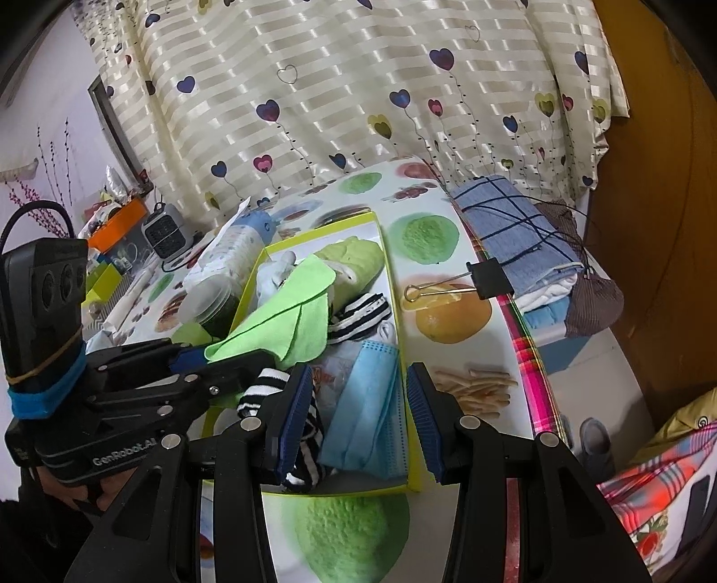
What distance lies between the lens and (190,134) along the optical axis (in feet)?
1.75

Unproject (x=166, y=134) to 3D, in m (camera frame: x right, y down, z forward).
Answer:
(-0.518, -0.453, 0.511)

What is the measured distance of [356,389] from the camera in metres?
0.15

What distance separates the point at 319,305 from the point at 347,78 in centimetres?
61.5

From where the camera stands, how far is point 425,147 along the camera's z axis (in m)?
0.58

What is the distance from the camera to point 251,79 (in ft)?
1.56

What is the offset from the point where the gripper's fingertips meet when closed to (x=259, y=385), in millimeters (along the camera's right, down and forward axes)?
(-50, 6, 0)

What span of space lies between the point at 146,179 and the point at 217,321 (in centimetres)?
88.9

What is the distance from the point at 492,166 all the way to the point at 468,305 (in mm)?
628

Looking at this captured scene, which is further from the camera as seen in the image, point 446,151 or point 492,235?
point 446,151

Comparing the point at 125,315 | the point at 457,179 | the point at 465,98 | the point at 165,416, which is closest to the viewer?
the point at 165,416

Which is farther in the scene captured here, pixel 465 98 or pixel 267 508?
pixel 465 98

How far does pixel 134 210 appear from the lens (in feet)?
2.18

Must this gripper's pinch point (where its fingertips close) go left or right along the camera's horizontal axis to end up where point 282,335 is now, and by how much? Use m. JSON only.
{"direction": "left", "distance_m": 0.043}

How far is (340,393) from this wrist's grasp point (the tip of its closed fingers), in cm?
3.8

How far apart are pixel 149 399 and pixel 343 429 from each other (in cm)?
10.0

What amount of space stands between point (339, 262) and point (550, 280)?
0.44m

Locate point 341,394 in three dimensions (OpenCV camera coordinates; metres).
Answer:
(-0.009, 0.054, 0.152)

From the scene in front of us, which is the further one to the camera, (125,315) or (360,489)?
(125,315)

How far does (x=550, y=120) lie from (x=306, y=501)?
0.92 metres

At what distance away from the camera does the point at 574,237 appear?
1.587 ft

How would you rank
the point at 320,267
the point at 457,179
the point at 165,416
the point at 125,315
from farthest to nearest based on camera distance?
the point at 457,179 → the point at 125,315 → the point at 320,267 → the point at 165,416

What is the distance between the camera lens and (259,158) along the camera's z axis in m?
0.62

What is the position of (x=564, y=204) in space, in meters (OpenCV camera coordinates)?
(0.568, -0.263, 0.562)

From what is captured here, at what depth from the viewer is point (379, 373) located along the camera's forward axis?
160 millimetres

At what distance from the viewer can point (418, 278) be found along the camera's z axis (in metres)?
0.26

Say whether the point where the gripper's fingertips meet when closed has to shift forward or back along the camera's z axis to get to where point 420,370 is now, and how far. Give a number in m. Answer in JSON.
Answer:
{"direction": "back", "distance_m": 0.020}
